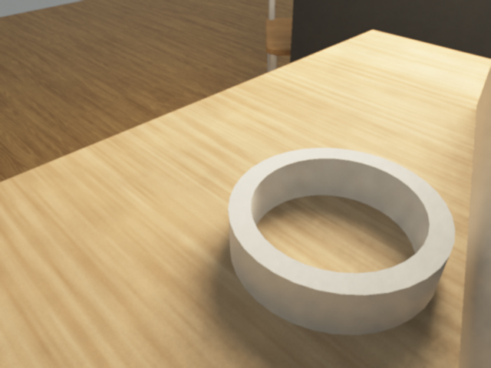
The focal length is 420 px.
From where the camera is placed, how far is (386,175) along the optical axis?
0.207 meters

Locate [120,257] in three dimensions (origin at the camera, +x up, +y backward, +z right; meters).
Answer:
(-0.034, -0.195, -0.057)

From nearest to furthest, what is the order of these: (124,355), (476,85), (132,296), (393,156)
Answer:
(124,355) < (132,296) < (393,156) < (476,85)

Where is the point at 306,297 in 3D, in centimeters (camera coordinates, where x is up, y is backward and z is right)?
(-4.1, -15.4, 2.2)

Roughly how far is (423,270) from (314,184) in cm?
8.2

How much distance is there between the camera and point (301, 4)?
4.427 feet

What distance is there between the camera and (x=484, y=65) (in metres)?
0.373

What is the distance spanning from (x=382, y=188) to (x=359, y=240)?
0.098 feet

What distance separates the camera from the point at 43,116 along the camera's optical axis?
222.9cm

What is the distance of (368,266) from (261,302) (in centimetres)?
5.3

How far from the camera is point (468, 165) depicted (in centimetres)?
25.1

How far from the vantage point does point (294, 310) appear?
161 millimetres

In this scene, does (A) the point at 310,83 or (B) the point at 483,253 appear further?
(A) the point at 310,83

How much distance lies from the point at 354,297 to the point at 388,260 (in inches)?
2.03

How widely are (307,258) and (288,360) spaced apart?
0.168ft

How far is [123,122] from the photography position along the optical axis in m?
2.166

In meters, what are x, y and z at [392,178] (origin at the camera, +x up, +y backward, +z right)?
(0.003, -0.204, 0.071)

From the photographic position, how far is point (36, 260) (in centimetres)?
19.4

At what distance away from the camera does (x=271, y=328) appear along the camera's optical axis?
16.5 centimetres

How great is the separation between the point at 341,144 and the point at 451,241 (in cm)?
11.6

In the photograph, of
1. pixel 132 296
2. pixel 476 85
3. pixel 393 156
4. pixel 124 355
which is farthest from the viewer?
pixel 476 85

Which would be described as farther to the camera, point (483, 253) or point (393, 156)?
point (393, 156)
